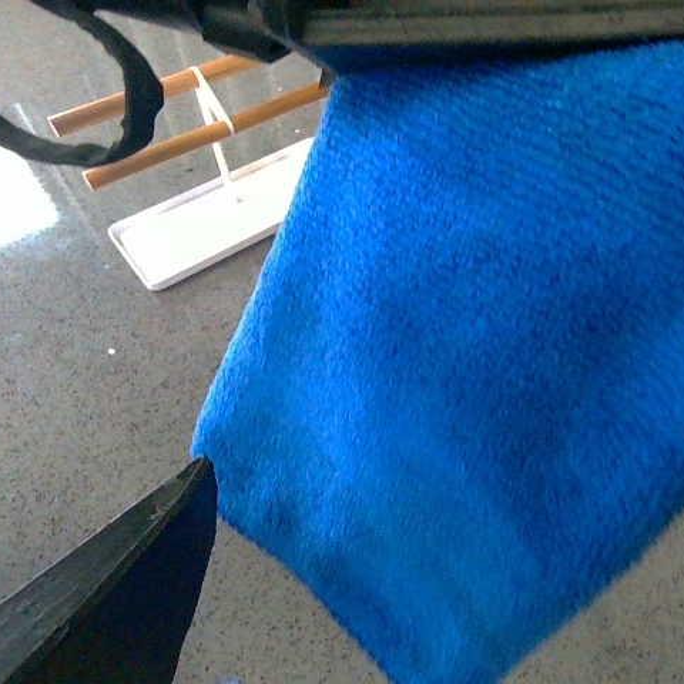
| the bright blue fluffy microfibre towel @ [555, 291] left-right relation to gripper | Right |
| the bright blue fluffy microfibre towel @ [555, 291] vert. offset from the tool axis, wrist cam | Up: 3.7 centimetres |
